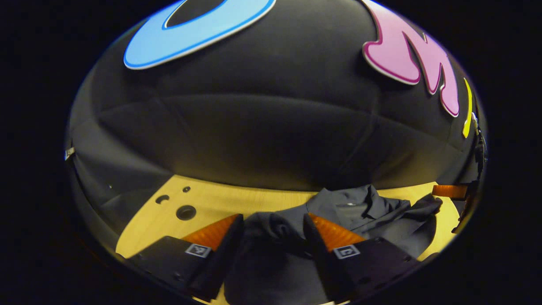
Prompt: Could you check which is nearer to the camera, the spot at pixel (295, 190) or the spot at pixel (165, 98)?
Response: spot at pixel (165, 98)

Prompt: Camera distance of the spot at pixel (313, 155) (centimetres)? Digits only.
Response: 23.4

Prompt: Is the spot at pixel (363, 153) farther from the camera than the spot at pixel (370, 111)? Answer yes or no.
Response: Yes

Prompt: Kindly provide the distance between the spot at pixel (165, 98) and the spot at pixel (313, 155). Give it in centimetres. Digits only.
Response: 27.9

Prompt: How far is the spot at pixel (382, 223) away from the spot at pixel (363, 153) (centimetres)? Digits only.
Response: 22.1

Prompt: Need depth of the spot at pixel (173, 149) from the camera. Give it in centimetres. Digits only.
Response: 27.1

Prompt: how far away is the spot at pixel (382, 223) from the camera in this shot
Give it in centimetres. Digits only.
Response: 21.9

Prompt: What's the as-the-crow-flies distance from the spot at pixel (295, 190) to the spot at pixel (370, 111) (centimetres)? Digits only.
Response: 26.7

